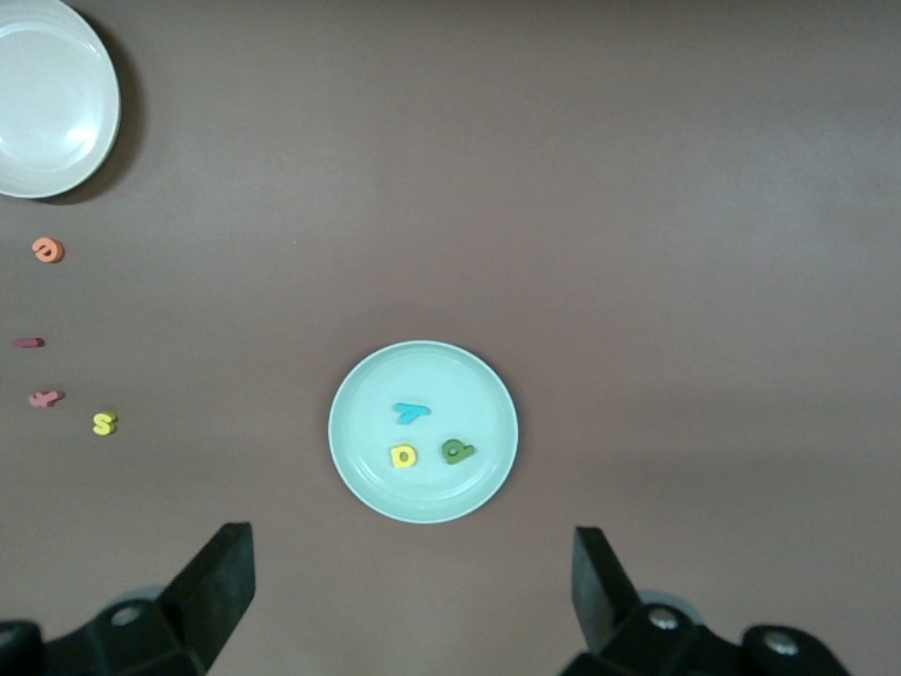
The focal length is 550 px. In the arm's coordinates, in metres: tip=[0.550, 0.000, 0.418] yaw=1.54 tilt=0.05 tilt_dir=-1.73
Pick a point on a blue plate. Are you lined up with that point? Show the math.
Blue plate: at (424, 433)
Where the gripper would land: (457, 355)
Gap right in the image ≈ -0.038 m
Gap up in the image ≈ -0.087 m
Image right, in the arm's axes = (cos(yaw), sin(yaw)) = (cos(1.54), sin(1.54)) = (0.031, 1.000)
Image up, in the arm's axes = (-sin(yaw), cos(yaw)) = (-1.000, 0.031)
Move = gap right × image right + gap up × image up = -0.038 × (0.031, 1.000) + (-0.087) × (-1.000, 0.031) = (0.086, -0.041) m
Target = tip + move = (0.550, 0.000) + (0.086, -0.041) = (0.636, -0.041) m
Distance to move = √(0.086² + (-0.041)²) = 0.095 m
Lined up (within 0.02 m)? 0.095 ≥ 0.02, so no
